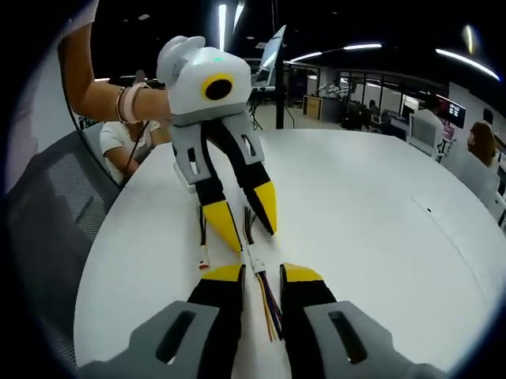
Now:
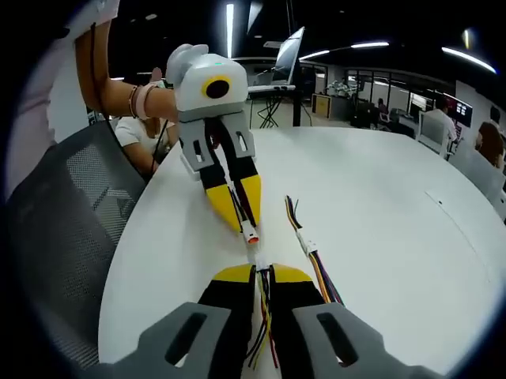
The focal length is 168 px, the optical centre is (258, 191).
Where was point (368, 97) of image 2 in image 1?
[360, 99]
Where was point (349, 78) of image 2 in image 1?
[342, 80]
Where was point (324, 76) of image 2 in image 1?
[316, 77]
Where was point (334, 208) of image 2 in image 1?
[297, 220]
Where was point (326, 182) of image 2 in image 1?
[295, 191]
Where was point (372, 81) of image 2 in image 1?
[364, 83]
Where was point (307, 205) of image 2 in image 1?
hidden
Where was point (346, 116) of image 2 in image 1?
[337, 118]
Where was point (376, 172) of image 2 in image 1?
[356, 178]
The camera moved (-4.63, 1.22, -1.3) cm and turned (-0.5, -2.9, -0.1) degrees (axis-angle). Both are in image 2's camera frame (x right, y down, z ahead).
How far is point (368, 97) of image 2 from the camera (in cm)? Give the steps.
In image 1: (360, 99)
Lens distortion: too large to triangulate
Estimated depth ≈ 340.3 cm
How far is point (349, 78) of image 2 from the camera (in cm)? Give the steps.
In image 1: (342, 80)
Lens distortion: too large to triangulate
Estimated depth ≈ 370.7 cm
